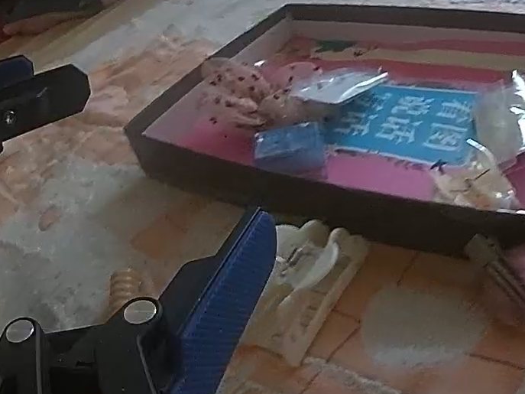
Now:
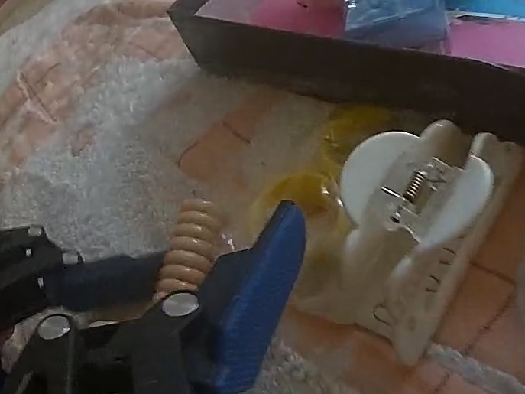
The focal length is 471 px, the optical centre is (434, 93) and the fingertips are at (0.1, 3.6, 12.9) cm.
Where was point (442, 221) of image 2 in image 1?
[309, 276]
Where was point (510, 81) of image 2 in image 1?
[360, 199]
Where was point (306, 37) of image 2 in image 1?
[225, 161]
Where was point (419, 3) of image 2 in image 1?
[306, 141]
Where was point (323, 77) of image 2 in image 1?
[238, 190]
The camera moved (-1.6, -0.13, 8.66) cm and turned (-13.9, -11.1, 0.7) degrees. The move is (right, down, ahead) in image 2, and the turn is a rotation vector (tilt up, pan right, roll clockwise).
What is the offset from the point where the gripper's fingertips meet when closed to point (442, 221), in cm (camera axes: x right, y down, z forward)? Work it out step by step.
Match in image 1: (309, 276)
Lens distortion: too large to triangulate
Depth ≈ 10.8 cm
Right of the camera = (x - centre x) * depth / focal length = (442 - 434) * 10.8 / 471 = 0.2 cm
Down from the camera = (y - centre y) * depth / focal length = (221 - 93) * 10.8 / 471 = 2.9 cm
Offset = (right, down, depth) - fingertips = (0.2, 2.9, 10.8) - (0.1, 3.6, 12.9) = (0.1, -0.7, -2.1) cm
Between the fingers? maybe
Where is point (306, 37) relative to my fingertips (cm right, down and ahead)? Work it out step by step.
Match in image 1: (225, 161)
Lens distortion: too large to triangulate
Depth ≈ 16.9 cm
Right of the camera = (x - centre x) * depth / focal length = (306 - 434) * 16.9 / 471 = -4.6 cm
Down from the camera = (y - centre y) * depth / focal length = (37 - 93) * 16.9 / 471 = -2.0 cm
Offset = (right, down, depth) - fingertips = (-4.6, -2.0, 16.9) - (0.1, 3.6, 12.9) = (-4.7, -5.6, 4.0) cm
Between the fingers? no
